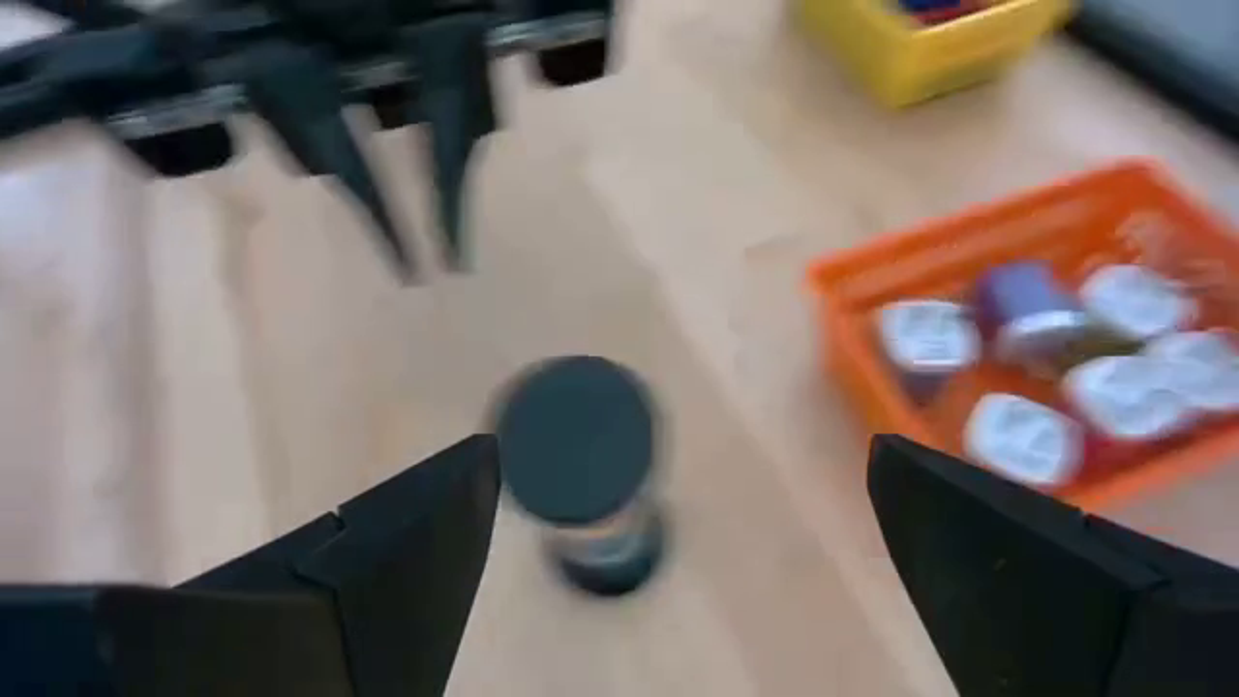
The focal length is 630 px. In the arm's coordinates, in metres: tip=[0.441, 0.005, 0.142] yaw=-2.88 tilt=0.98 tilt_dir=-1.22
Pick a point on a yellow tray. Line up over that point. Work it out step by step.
Yellow tray: at (914, 60)
Spot straight below the gripper: (701, 638)
Error right in the picture ≈ 0.130 m
Error up in the picture ≈ 0.261 m
Picture right, in the arm's axes = (cos(yaw), sin(yaw)) = (cos(-2.88), sin(-2.88)) = (-0.966, -0.259)
Picture up, in the arm's axes = (-sin(yaw), cos(yaw)) = (0.259, -0.966)
Move = error right × picture right + error up × picture up = 0.130 × (-0.966, -0.259) + 0.261 × (0.259, -0.966) = (-0.058, -0.286) m
New position = tip + move = (0.441, 0.005) + (-0.058, -0.286) = (0.383, -0.281) m
Length of the move = √((-0.058)² + (-0.286)²) = 0.292 m
Lined up before moving (within 0.02 m)? 0.292 ≥ 0.02, so no
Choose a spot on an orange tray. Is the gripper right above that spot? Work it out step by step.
Orange tray: at (1112, 215)
Spot straight below the gripper: (701, 638)
Error right in the picture ≈ 0.183 m
Error up in the picture ≈ 0.150 m
Picture right, in the arm's axes = (cos(yaw), sin(yaw)) = (cos(-2.88), sin(-2.88)) = (-0.966, -0.259)
Picture up, in the arm's axes = (-sin(yaw), cos(yaw)) = (0.259, -0.966)
Move = error right × picture right + error up × picture up = 0.183 × (-0.966, -0.259) + 0.150 × (0.259, -0.966) = (-0.138, -0.192) m
New position = tip + move = (0.441, 0.005) + (-0.138, -0.192) = (0.303, -0.187) m
Length of the move = √((-0.138)² + (-0.192)²) = 0.236 m
Lined up (within 0.02 m)? 0.236 ≥ 0.02, so no
